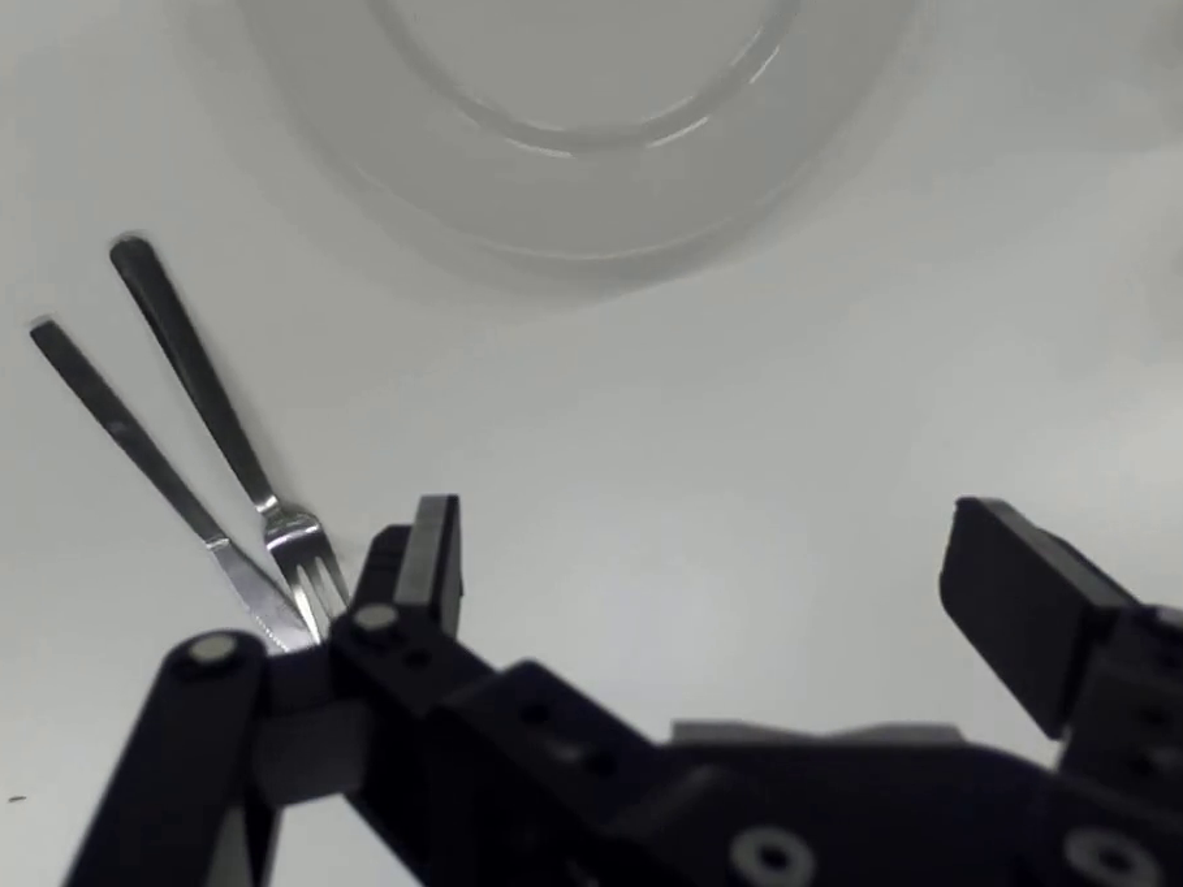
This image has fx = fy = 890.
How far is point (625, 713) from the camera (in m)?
0.469
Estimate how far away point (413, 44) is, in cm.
31.9
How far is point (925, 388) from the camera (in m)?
0.431
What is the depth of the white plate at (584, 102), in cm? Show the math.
True span ~ 22.4 cm
Edge pixels: (289, 104), (856, 104)
Span in the image = 856 - 289 = 567 px
Distance = focal length * true span / span in the image = 890 * 22.4 / 567 = 35.2 cm
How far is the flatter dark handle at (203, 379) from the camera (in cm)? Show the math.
True span ~ 12.0 cm
Edge pixels: (122, 238), (272, 499)
Span in the image = sqrt((272 - 122)**2 + (499 - 238)**2) = 301 px
Distance = focal length * true span / span in the image = 890 * 12.0 / 301 = 35.5 cm
